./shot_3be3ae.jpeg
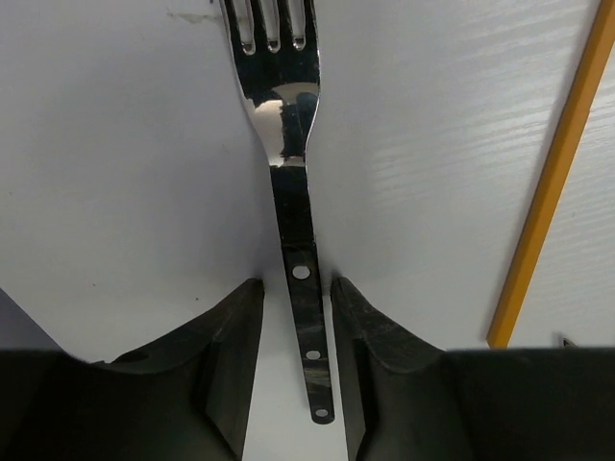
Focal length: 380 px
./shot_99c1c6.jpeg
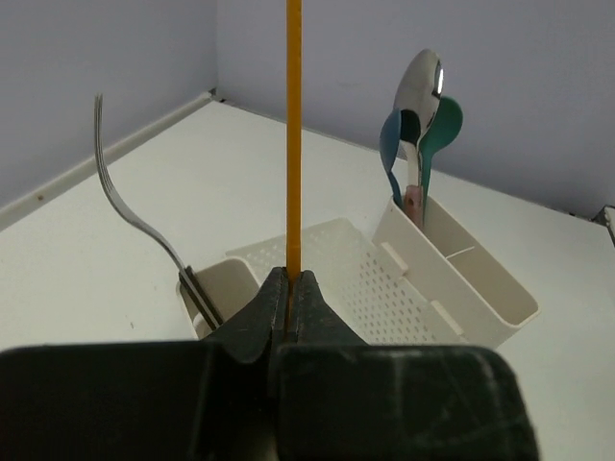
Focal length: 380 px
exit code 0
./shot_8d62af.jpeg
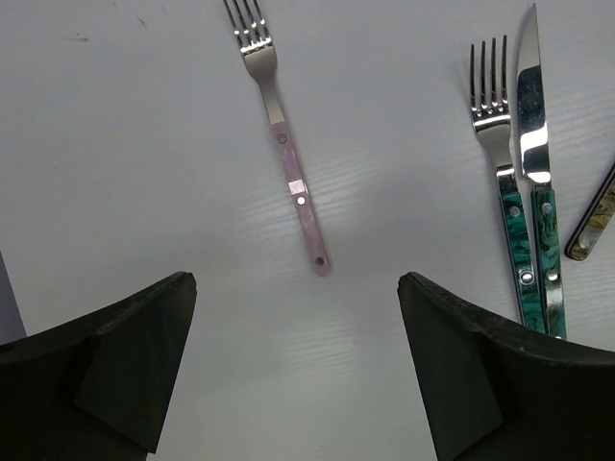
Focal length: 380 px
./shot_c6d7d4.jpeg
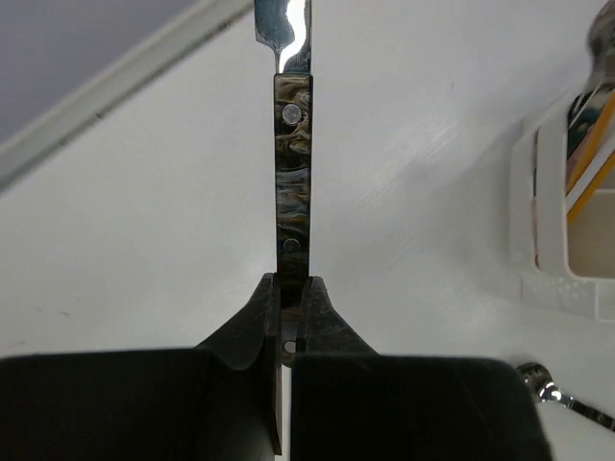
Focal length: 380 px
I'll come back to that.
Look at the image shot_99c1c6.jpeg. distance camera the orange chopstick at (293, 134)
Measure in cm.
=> approximately 11.7 cm
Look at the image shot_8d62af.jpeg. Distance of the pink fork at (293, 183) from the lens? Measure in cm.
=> approximately 27.7 cm
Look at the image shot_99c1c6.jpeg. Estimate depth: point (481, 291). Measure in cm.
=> approximately 27.9 cm
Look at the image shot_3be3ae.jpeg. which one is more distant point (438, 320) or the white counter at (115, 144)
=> point (438, 320)
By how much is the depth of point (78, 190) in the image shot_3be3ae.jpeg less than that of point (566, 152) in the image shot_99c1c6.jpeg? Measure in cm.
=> 47.1 cm
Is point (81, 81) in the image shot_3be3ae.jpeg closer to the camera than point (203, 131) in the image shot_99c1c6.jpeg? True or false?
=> true
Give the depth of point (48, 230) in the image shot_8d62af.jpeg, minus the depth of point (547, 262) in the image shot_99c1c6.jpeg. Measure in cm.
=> -17.7 cm
